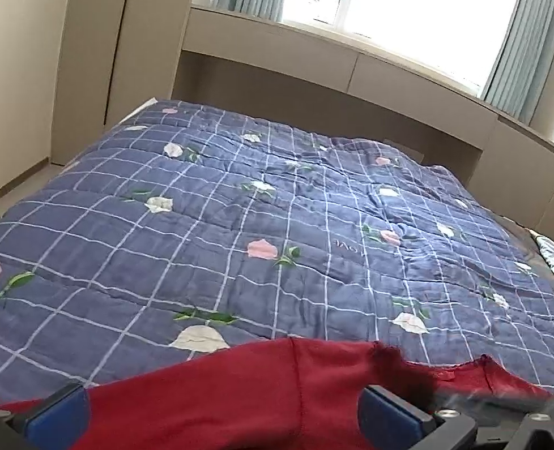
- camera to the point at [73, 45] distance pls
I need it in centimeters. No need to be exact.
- 158 cm
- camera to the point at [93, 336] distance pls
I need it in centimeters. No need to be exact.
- 34 cm
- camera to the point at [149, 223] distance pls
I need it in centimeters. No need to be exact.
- 55 cm
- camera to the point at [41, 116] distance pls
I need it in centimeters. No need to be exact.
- 161 cm
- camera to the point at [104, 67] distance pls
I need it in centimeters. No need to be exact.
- 163 cm
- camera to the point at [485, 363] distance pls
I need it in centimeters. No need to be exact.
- 47 cm
